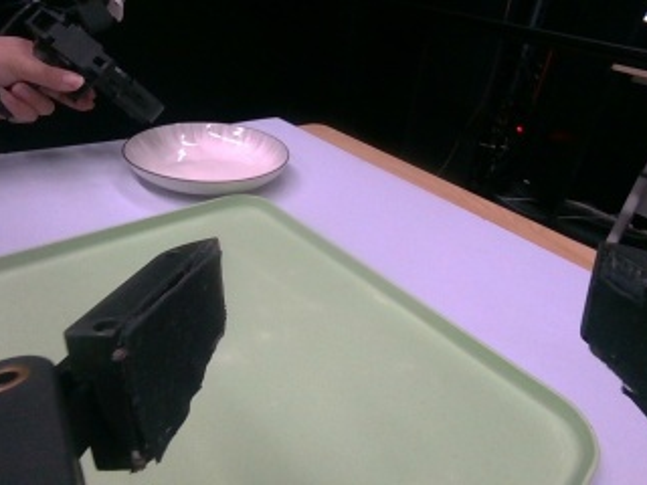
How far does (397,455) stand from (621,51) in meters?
1.073

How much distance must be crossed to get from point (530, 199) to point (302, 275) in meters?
1.811

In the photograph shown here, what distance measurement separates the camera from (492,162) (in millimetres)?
1921

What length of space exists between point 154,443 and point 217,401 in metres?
0.210

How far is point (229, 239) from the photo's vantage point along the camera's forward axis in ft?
1.359

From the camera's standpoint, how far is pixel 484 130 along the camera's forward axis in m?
1.783

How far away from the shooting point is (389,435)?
0.834ft

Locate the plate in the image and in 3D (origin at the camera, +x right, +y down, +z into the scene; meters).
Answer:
(207,154), at (-0.147, -0.112, 0.575)

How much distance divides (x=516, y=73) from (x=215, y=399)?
194.6cm

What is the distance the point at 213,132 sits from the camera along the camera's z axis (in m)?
0.592

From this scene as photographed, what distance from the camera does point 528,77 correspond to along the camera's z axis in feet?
6.043

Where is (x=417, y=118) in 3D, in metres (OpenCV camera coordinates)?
(0.426, -0.561, 1.952)

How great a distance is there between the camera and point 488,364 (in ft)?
0.990

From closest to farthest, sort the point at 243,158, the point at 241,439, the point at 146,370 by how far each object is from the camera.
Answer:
1. the point at 146,370
2. the point at 241,439
3. the point at 243,158

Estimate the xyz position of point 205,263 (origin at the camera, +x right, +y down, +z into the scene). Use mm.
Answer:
(-22, 4, 85)

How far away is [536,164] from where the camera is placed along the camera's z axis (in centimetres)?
195.0

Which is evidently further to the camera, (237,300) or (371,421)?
(237,300)
